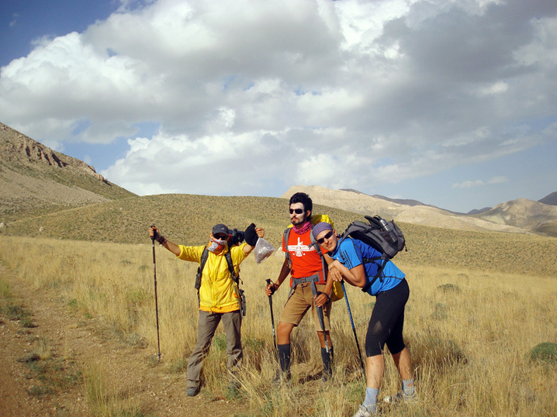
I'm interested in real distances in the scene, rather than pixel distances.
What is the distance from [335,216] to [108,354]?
61504mm

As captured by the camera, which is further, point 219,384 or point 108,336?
point 108,336

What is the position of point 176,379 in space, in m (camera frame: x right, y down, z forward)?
(-1.31, 2.20, 4.53)

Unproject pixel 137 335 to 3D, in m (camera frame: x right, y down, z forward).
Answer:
(-2.41, 2.17, 6.03)

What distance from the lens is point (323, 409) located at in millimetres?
3155

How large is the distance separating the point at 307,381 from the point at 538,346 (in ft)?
10.6

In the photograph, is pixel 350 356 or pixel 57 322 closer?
pixel 350 356

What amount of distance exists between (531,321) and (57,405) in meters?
7.55

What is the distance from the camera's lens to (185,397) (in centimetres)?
403

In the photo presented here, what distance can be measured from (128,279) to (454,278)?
1282 cm

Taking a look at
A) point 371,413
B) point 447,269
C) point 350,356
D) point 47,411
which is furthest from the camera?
point 447,269

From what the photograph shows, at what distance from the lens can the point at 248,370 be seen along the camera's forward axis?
4.09 meters

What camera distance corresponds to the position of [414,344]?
197 inches

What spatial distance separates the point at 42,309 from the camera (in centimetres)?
765

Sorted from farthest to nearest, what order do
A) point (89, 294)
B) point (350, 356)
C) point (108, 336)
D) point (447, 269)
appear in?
point (447, 269) → point (89, 294) → point (108, 336) → point (350, 356)

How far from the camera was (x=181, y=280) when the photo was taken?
1037 cm

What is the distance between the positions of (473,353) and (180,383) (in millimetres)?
4128

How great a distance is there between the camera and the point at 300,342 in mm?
5434

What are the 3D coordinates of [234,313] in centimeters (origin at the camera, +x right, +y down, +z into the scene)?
(-52, 126, 419)

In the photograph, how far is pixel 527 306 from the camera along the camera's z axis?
8225 mm

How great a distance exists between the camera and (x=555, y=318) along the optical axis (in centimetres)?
707

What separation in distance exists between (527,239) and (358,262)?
199 ft

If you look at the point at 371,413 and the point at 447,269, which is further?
the point at 447,269
